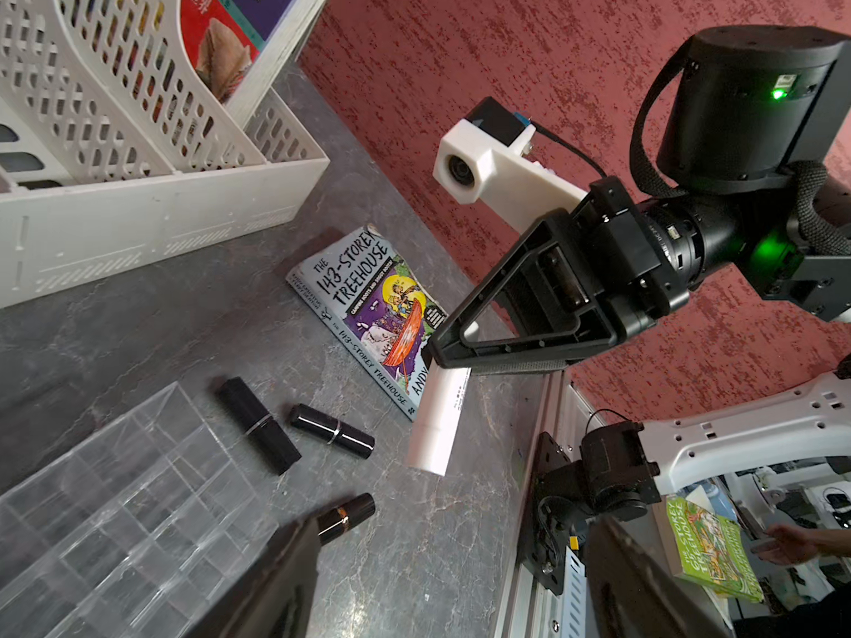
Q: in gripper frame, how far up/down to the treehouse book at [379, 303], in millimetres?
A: 86 millimetres down
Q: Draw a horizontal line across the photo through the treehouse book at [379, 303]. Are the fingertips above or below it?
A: below
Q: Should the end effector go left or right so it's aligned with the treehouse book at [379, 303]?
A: left
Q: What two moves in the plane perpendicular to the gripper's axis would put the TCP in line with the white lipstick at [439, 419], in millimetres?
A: 6 millimetres to the left and 20 millimetres down
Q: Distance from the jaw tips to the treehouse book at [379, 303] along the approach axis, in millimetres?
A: 327 millimetres
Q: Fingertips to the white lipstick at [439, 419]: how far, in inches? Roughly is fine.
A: 3 inches
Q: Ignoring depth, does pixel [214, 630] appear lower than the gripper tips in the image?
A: yes
